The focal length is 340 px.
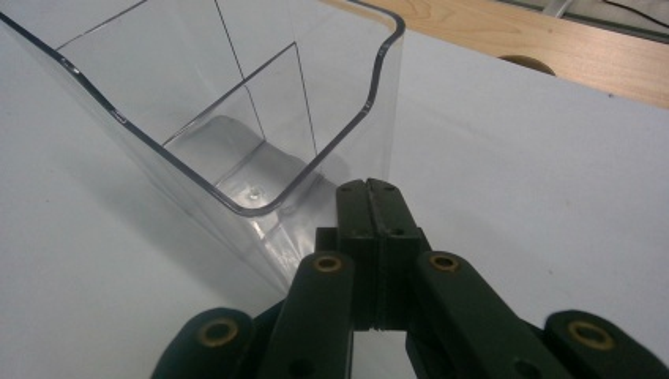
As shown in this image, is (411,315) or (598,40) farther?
(598,40)

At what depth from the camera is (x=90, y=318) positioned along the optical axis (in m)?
0.15

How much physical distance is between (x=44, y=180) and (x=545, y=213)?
0.893 ft

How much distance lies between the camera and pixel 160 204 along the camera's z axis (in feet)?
0.60

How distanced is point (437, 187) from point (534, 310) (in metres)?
0.07

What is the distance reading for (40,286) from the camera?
0.16m

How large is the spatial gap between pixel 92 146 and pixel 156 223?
81mm

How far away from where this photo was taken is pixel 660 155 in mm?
174

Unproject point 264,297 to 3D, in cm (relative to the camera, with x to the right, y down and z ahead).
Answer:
(-3.0, 4.7, 15.0)

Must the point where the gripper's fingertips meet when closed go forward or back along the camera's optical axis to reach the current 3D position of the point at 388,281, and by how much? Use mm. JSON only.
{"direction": "back", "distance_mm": 34}

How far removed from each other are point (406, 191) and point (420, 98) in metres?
0.07

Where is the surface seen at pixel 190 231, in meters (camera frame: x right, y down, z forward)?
(-0.072, 0.021, 0.172)

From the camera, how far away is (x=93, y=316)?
152mm

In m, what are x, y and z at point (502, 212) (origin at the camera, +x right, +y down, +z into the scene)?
(0.081, 0.011, 0.164)

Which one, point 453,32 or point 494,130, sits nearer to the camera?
point 494,130

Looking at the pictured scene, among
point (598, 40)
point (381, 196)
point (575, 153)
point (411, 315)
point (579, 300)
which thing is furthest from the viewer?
point (598, 40)

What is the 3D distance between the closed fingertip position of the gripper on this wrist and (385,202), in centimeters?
2.0

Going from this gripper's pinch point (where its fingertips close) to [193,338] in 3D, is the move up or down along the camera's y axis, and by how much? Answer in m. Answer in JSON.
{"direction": "down", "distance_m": 0.017}

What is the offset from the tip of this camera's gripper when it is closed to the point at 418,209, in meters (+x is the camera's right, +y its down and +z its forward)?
(0.033, 0.003, 0.056)

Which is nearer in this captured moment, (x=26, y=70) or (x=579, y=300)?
(x=579, y=300)

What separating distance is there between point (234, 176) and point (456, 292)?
0.15 m

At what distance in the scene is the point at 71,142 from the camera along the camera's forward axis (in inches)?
8.43

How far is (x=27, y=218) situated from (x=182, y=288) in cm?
10.6

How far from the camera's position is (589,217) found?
0.522 feet

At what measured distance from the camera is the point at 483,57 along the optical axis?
8.87 inches

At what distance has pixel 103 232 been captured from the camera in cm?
17.6

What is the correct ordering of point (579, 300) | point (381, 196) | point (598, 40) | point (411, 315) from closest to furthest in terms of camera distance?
point (411, 315) < point (381, 196) < point (579, 300) < point (598, 40)
